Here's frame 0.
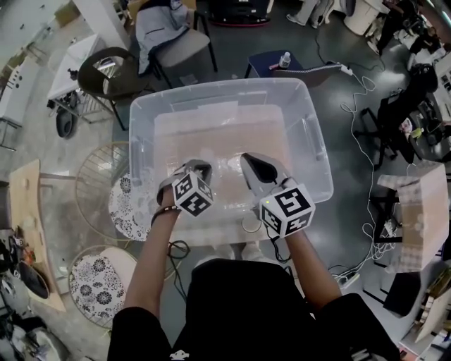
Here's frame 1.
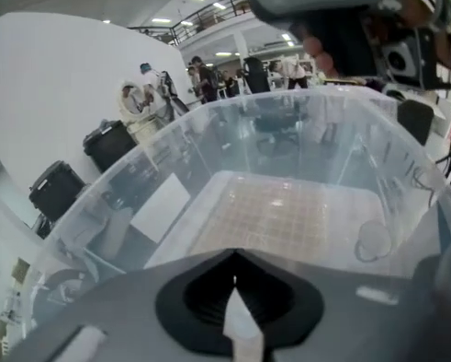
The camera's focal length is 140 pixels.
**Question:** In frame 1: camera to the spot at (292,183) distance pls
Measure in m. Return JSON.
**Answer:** {"estimate_m": 0.460}

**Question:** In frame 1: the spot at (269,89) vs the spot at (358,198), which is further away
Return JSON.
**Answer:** {"estimate": "spot at (269,89)"}

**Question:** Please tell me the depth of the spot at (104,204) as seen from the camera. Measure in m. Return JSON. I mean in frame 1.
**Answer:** {"estimate_m": 0.204}

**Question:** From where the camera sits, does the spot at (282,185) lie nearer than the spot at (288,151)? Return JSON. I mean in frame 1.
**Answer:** {"estimate": false}

